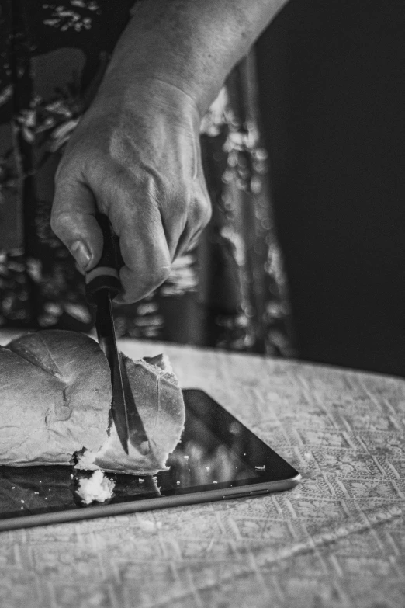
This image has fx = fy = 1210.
The black knife handle lies at roughly 0.664 m from the camera.
The soft bread crumb near x=95, y=488 has a width of 0.019 m.
To fit around the black knife handle, the fingers should spread 0.020 m.
